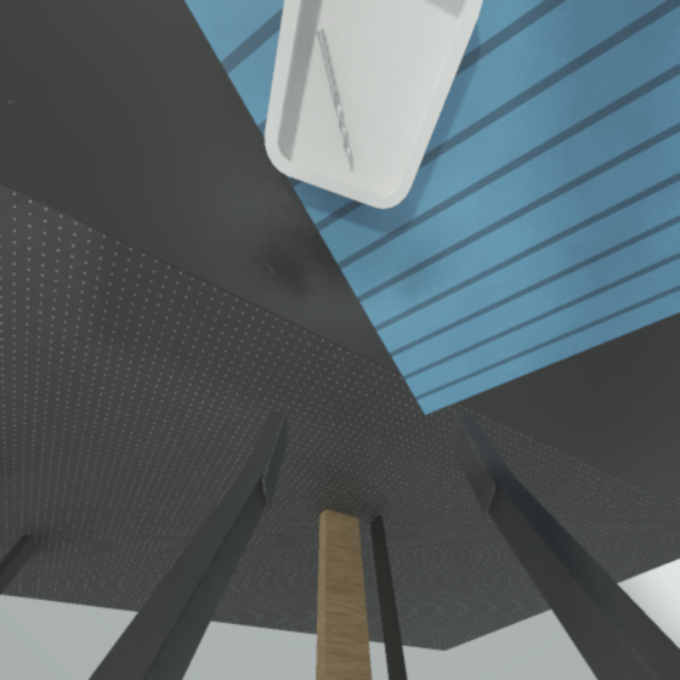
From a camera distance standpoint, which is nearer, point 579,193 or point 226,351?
point 579,193

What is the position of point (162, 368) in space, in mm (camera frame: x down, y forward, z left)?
(135, 1306, 842)

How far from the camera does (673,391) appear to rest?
0.956ft

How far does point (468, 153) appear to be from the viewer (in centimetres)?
17.6

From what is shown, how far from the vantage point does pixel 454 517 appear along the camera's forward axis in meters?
2.12

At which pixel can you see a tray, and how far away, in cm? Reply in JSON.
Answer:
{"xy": [374, 86], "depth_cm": 15.5}

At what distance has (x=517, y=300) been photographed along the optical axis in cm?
23.0

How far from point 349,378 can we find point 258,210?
1224mm

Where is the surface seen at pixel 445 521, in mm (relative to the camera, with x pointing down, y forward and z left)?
(1409, 2141, -815)

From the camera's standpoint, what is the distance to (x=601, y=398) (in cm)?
29.3

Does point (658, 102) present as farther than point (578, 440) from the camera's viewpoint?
No

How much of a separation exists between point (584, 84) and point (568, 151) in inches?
1.28

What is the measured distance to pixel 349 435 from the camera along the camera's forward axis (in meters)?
1.59

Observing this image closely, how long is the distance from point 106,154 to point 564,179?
29.5cm

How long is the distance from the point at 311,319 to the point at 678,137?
0.886 feet

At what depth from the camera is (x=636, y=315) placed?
0.792 feet

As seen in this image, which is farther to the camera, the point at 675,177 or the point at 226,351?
the point at 226,351

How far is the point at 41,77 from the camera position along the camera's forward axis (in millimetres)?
151
